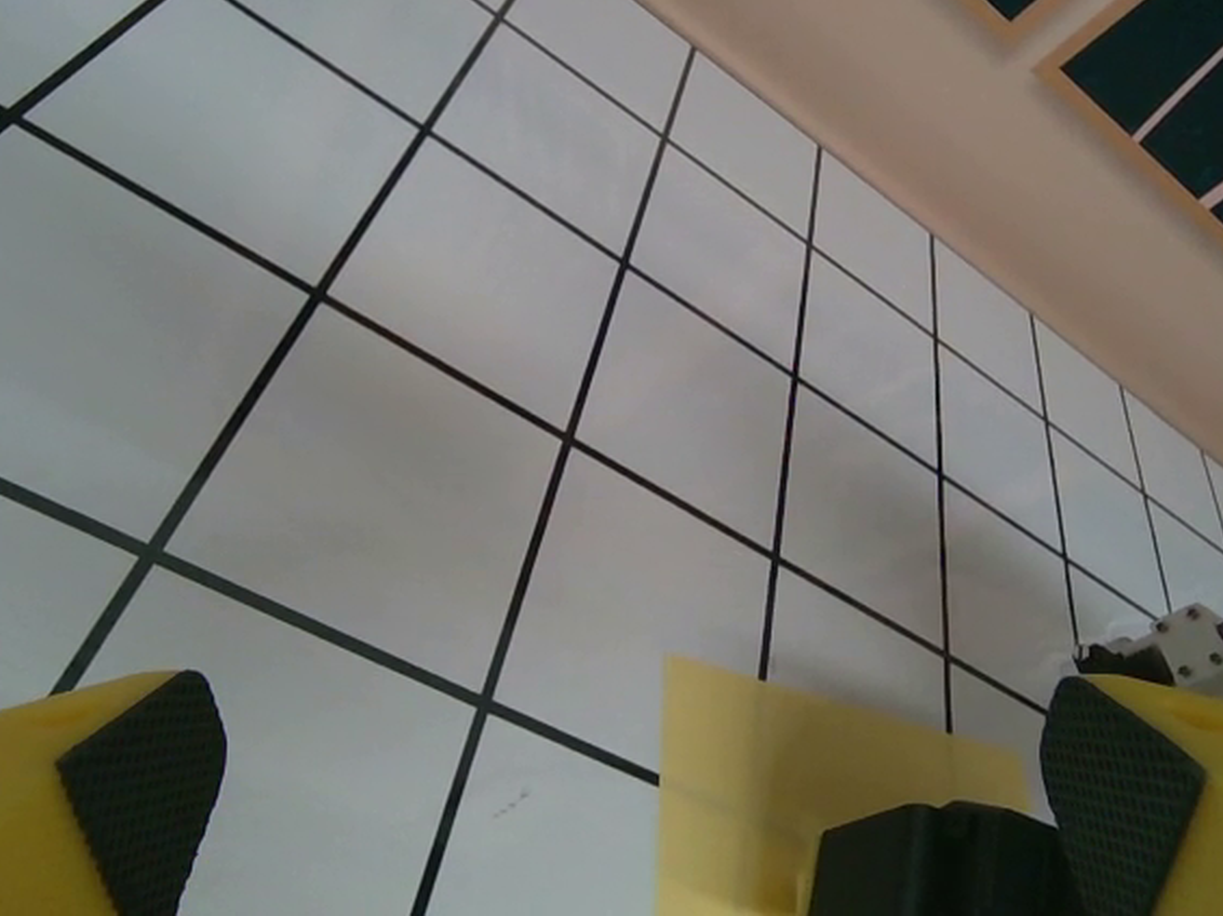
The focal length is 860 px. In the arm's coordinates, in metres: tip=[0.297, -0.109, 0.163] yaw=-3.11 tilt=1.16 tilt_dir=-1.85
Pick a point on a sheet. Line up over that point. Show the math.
Sheet: pixel (798, 787)
Spot straight below the gripper: (256, 852)
Gap right in the picture ≈ 0.176 m
Gap up in the picture ≈ 0.031 m
Picture right, in the arm's axes = (cos(yaw), sin(yaw)) = (cos(-3.11), sin(-3.11)) = (-1.000, -0.032)
Picture up, in the arm's axes = (-sin(yaw), cos(yaw)) = (0.032, -1.000)
Move = gap right × picture right + gap up × picture up = 0.176 × (-1.000, -0.032) + 0.031 × (0.032, -1.000) = (-0.175, -0.037) m
Target = tip + move = (0.297, -0.109) + (-0.175, -0.037) = (0.122, -0.146) m
Distance to move = √((-0.175)² + (-0.037)²) = 0.179 m
Lined up already (within 0.02 m)? 0.179 ≥ 0.02, so no
